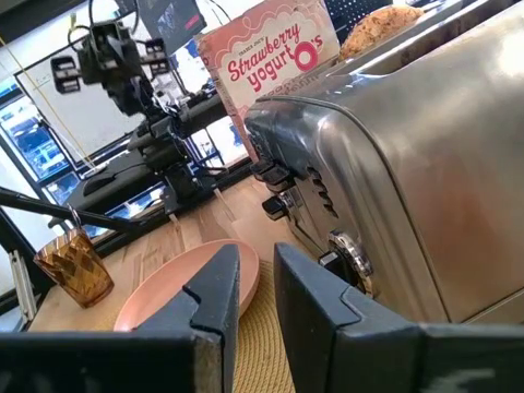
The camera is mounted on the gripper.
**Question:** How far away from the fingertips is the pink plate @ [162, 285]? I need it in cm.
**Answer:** 38.9 centimeters

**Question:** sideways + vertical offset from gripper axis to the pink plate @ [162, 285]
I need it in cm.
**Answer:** 9.3 centimeters to the left, then 22.0 centimeters down

